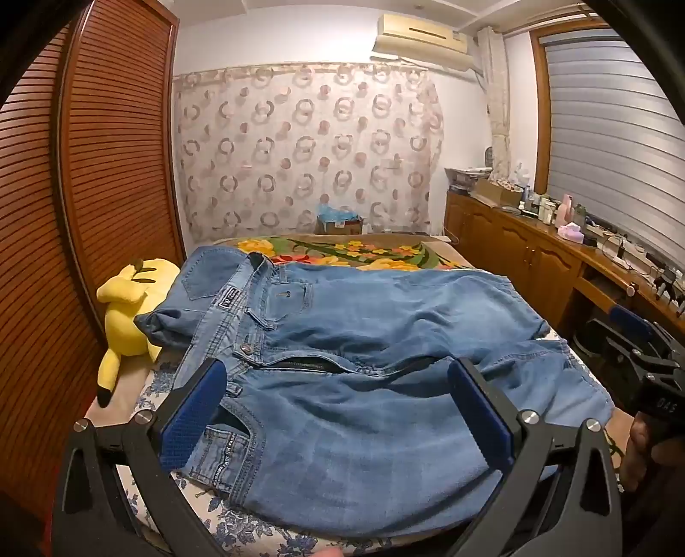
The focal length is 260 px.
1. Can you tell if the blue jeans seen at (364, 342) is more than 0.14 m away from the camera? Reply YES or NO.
YES
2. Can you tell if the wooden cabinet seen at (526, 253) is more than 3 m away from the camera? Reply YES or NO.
NO
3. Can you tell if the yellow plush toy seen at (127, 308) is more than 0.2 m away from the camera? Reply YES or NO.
YES
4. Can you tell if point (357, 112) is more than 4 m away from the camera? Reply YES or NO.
NO
